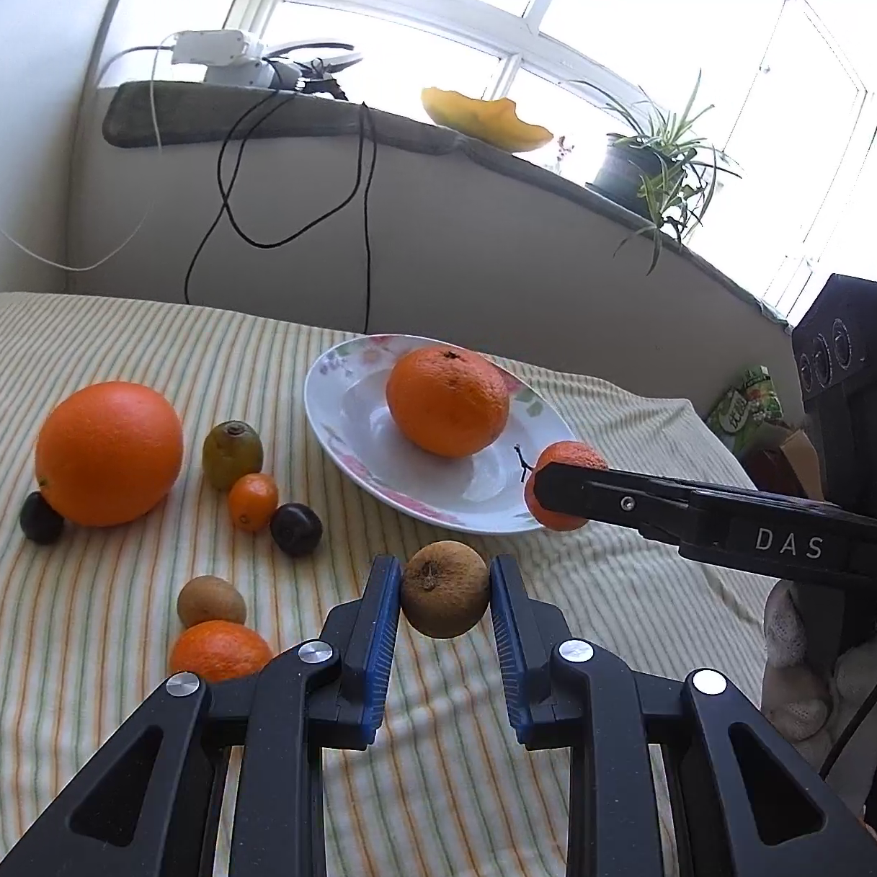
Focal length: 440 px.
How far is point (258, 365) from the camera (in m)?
0.29
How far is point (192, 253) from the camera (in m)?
0.43
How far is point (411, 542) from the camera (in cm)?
22.5
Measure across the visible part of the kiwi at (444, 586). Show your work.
True span ≈ 2.7 cm
Edges: (444, 541), (444, 638)
Span in pixels = 638 - 541 = 97 px
